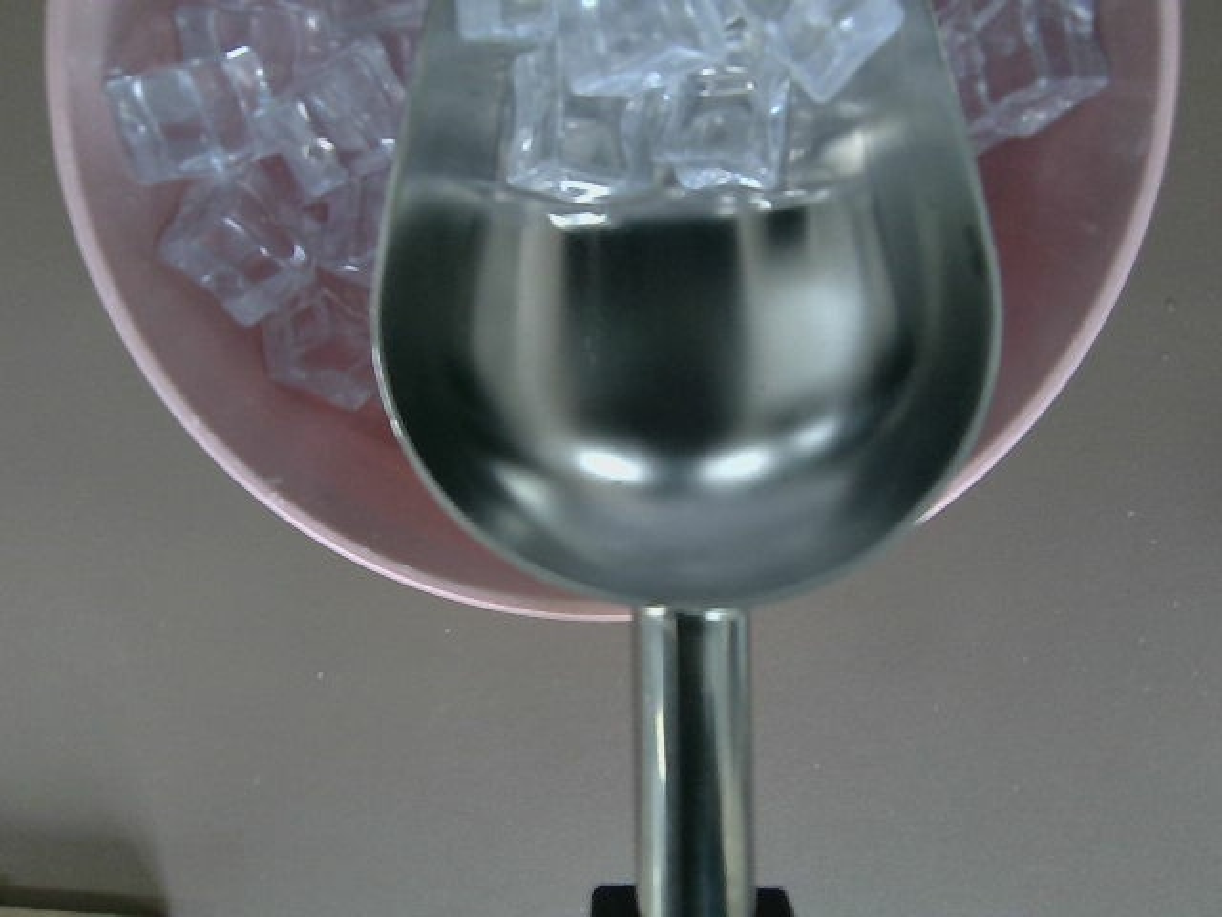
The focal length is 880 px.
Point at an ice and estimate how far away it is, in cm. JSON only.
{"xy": [184, 115], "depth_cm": 18.2}
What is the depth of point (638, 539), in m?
0.137
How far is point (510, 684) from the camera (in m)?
0.261
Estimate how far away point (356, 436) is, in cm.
19.9
